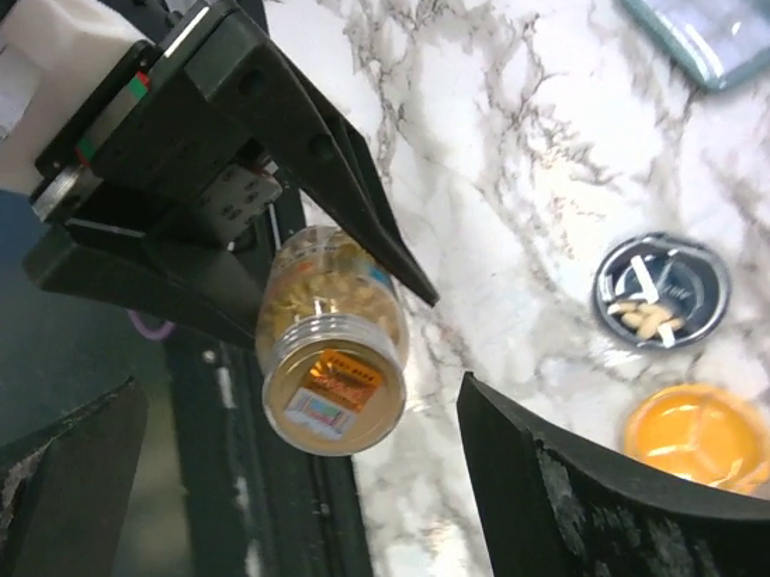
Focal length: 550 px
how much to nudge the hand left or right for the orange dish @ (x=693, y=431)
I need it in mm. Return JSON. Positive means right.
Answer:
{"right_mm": 233}
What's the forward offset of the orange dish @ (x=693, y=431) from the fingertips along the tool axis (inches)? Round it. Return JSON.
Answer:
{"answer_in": 3}
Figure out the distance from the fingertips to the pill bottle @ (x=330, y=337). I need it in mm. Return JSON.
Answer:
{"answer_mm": 17}
